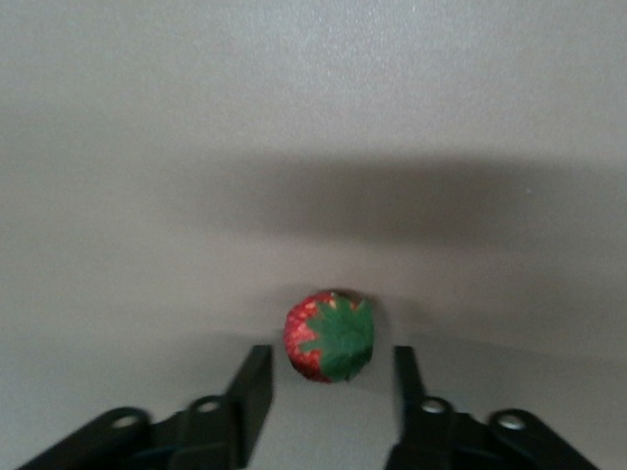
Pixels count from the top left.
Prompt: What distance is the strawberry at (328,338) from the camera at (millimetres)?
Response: 147

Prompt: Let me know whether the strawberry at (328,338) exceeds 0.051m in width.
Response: No.

